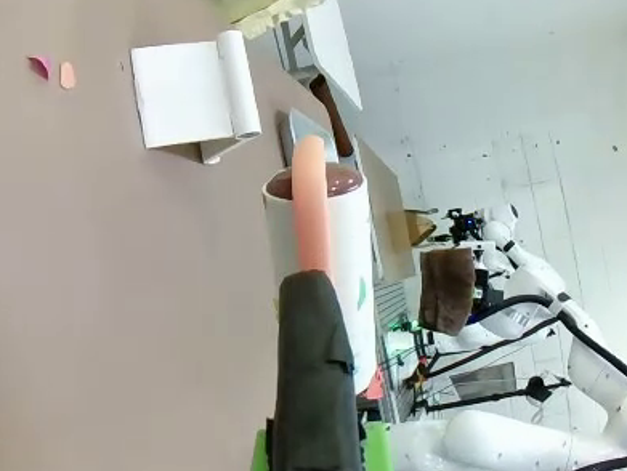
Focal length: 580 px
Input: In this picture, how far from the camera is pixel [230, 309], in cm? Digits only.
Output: 63
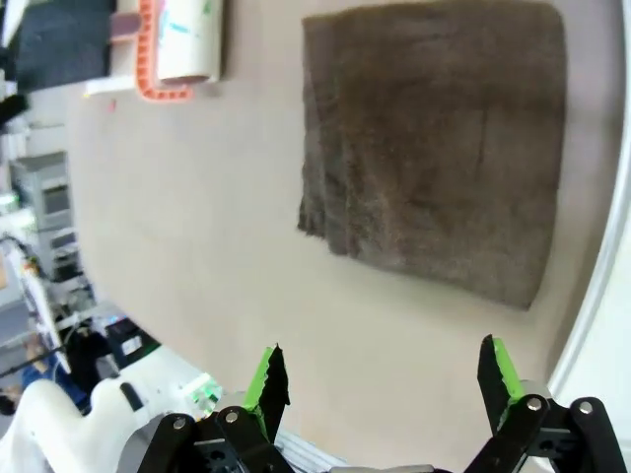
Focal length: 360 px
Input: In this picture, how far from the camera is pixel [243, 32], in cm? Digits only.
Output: 25
